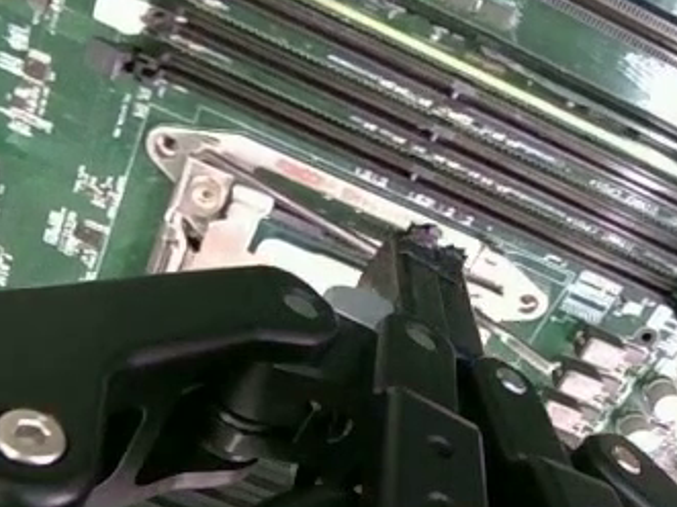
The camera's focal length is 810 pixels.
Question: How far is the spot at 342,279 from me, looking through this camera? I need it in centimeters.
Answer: Approximately 18.8 cm.

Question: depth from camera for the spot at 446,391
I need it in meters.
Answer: Approximately 0.109 m.

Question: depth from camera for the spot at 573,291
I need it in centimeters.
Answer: Approximately 19.3 cm.

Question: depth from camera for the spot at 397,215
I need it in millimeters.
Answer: Approximately 187 mm.

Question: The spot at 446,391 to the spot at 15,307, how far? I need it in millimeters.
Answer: Approximately 56 mm.

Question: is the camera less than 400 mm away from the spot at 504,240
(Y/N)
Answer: Y.

